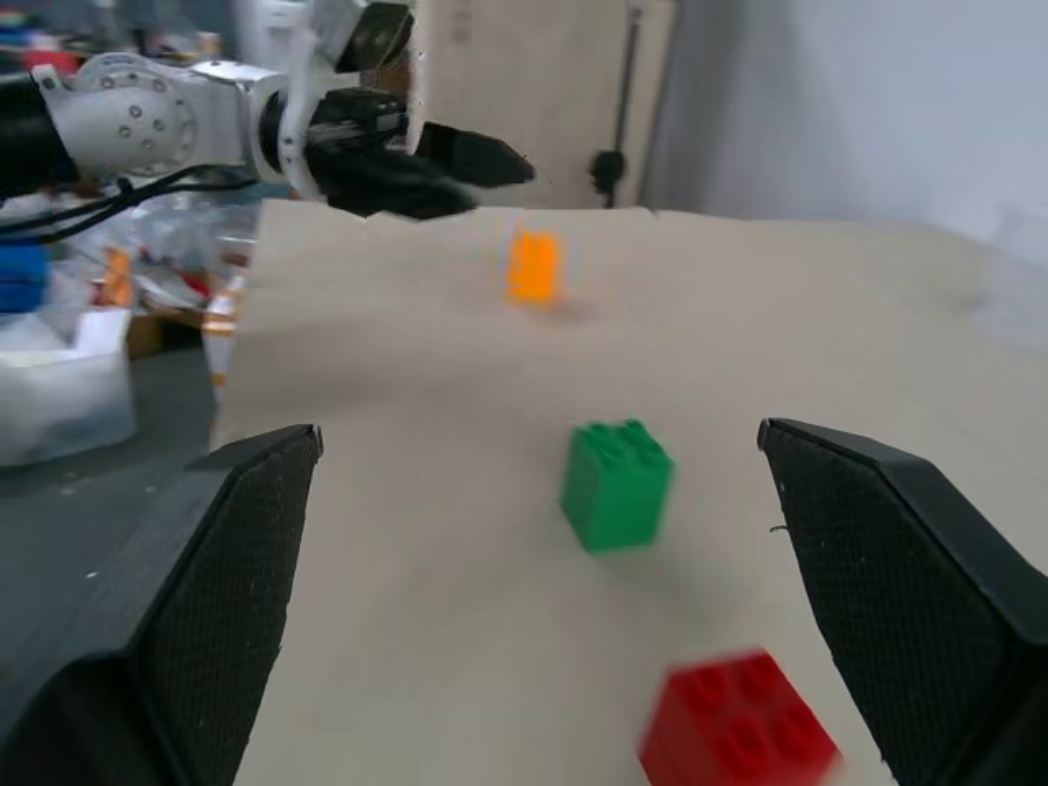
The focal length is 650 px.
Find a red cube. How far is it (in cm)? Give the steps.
Pixel: (737, 721)
Edge pixels: (650, 718), (816, 718)
Apparent size = 816 - 650 = 166 px
True size ~ 4.1 cm
Depth = focal length * true size / apparent size = 650 * 4.1 / 166 = 16.1 cm
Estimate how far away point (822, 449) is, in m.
0.087
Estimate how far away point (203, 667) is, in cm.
6.3
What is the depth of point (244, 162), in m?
0.345
